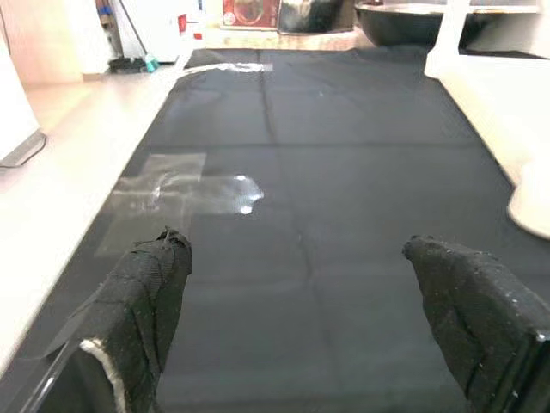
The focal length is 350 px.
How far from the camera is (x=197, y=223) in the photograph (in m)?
0.27

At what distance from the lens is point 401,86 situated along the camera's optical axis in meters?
0.54

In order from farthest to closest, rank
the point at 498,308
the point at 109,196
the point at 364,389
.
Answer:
the point at 109,196 > the point at 364,389 > the point at 498,308

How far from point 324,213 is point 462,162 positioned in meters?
0.18

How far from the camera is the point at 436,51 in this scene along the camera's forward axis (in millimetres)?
546

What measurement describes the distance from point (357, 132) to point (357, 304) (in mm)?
247

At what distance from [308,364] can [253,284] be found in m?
0.06

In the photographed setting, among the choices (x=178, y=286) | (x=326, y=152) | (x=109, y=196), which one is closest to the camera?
(x=178, y=286)

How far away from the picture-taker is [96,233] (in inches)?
9.92

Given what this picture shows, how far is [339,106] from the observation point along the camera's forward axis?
46.9cm

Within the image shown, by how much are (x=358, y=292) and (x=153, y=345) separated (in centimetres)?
16.6

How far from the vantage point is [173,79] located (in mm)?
545

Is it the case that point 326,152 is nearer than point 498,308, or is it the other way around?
point 498,308

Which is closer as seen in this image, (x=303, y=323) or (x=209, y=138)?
(x=303, y=323)

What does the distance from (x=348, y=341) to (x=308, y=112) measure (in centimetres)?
32.5

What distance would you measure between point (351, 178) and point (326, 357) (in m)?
0.18

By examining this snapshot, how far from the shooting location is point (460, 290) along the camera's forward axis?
0.08 m

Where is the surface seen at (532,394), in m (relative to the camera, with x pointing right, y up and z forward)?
(0.046, -0.034, 0.062)

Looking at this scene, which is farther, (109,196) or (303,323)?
(109,196)

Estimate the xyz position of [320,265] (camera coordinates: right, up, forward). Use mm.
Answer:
(29, -41, 235)

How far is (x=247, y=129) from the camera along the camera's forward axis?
0.40m

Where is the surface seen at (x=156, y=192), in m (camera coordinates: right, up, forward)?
(-0.101, 0.011, 0.292)

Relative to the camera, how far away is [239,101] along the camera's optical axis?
47.5cm
